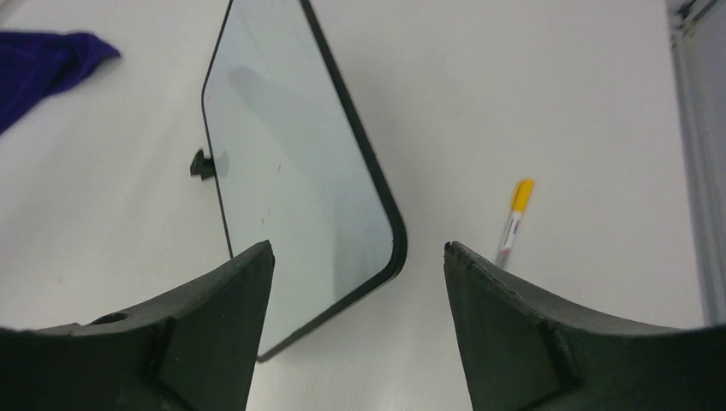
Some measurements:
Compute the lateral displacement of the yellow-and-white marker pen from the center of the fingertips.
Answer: 17.0 cm to the right
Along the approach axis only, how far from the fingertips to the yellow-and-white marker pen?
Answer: 17.0 cm
